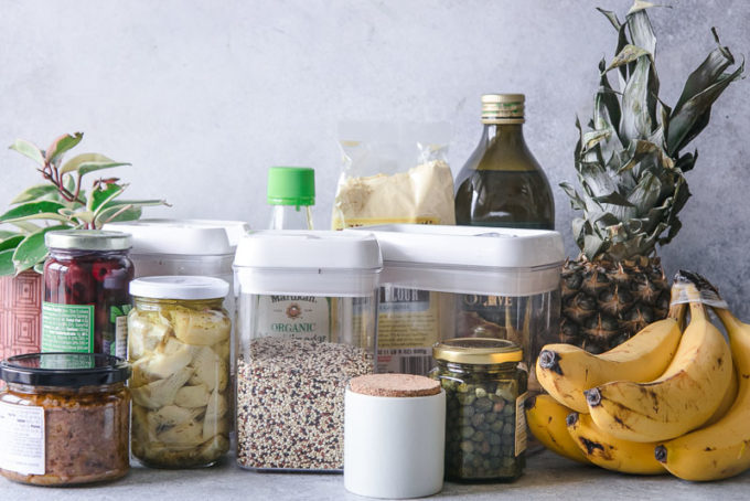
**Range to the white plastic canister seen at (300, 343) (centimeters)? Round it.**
About 108 centimeters.

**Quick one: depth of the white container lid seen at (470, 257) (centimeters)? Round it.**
About 110 centimeters.

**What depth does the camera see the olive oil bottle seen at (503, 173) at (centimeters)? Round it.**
About 125 centimeters.

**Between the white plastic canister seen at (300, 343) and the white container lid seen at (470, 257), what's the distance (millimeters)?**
About 142 millimeters.

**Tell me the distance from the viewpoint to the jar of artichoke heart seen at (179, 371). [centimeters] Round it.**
About 109 centimeters.

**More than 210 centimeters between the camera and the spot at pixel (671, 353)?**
No.

